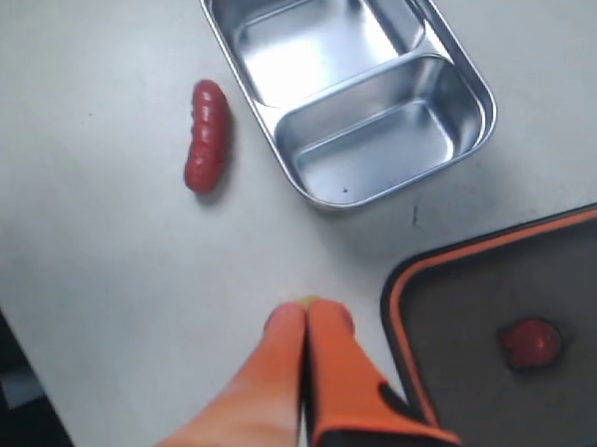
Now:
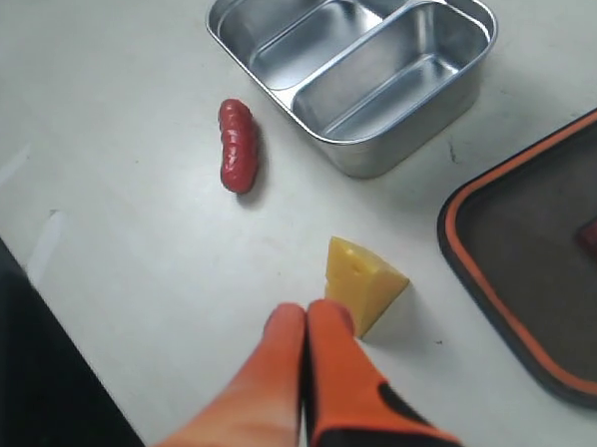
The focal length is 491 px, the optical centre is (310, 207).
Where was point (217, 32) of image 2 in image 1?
[208, 1]
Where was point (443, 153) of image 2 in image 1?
[407, 212]
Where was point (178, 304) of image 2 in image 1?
[115, 297]
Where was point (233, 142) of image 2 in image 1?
[203, 140]
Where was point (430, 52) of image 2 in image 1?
[424, 97]
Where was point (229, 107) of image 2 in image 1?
[206, 95]
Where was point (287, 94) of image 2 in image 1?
[271, 114]
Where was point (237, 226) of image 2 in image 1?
[189, 228]
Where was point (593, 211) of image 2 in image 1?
[518, 313]
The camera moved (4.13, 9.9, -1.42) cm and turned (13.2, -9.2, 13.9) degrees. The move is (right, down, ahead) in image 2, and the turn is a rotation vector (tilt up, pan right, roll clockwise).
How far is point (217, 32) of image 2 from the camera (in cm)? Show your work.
Match in image 1: (208, 1)
Lens distortion: small
Corrected for the turn = (208, 1) rotated by (-13.2, 9.2, -13.9) degrees = (262, 145)
Disparity in y = 145 - 32 = 113 px
Pixels from centre = 145 - 207 = -62 px
Depth = (focal length · move down - pixels from centre · move ahead) / disparity = (491 · 9.9 - (-62) · (-1.42)) / 113 = (4860.9 - 88.04) / 113 = 4772.86 / 113 = 42.2 cm
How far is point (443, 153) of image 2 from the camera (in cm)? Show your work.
Match in image 1: (407, 212)
Lens distortion: small
Corrected for the turn = (407, 212) rotated by (-13.2, 9.2, -13.9) degrees = (508, 294)
Disparity in y = 294 - 153 = 141 px
Pixels from centre = 294 - 207 = 87 px
Depth = (focal length · move down - pixels from centre · move ahead) / disparity = (491 · 9.9 - 87 · (-1.42)) / 141 = (4860.9 - (-123.54)) / 141 = 4984.44 / 141 = 35.4 cm
